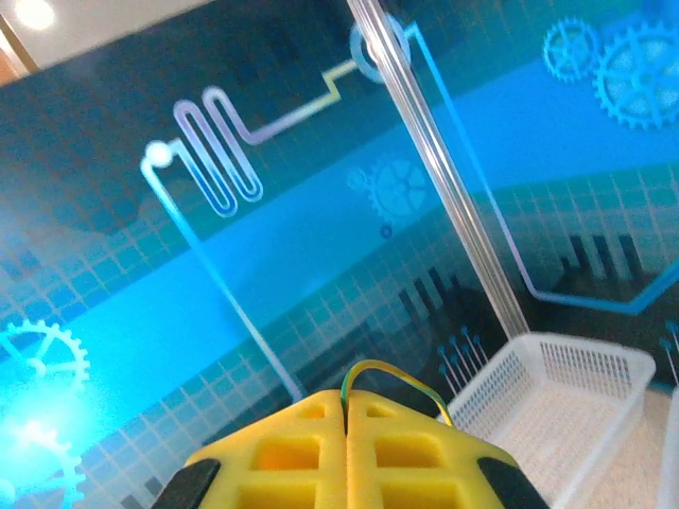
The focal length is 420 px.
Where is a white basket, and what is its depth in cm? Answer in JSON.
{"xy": [557, 400], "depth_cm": 78.3}
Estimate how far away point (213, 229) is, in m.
0.72
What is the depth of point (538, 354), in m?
0.83
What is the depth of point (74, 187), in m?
0.64
